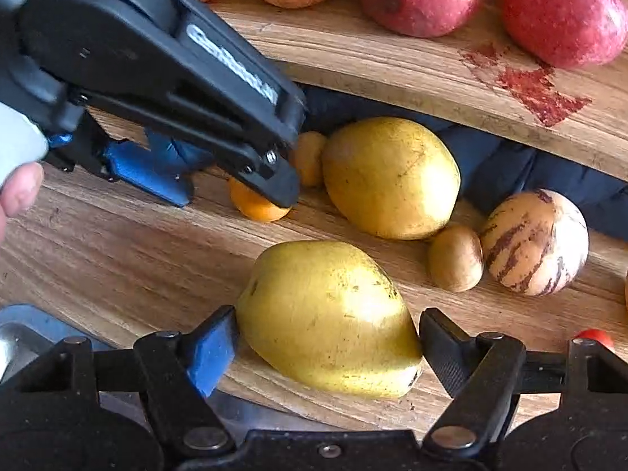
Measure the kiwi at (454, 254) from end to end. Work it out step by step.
Physical size ≈ 3.0 cm
Edges: (451, 225), (458, 292)
Size in the image = √((458 − 451)² + (292 − 225)²) = 67 px
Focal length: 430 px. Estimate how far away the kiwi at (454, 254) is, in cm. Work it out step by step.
Depth = focal length × physical size ÷ size in the image = 430 × 3.0 ÷ 67 = 19.3 cm
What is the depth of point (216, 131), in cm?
12.6
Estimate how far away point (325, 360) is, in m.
0.12
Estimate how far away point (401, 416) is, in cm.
15.9
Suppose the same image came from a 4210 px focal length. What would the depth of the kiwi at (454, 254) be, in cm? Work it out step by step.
Depth = focal length × physical size ÷ size in the image = 4210 × 3.0 ÷ 67 = 188.5 cm
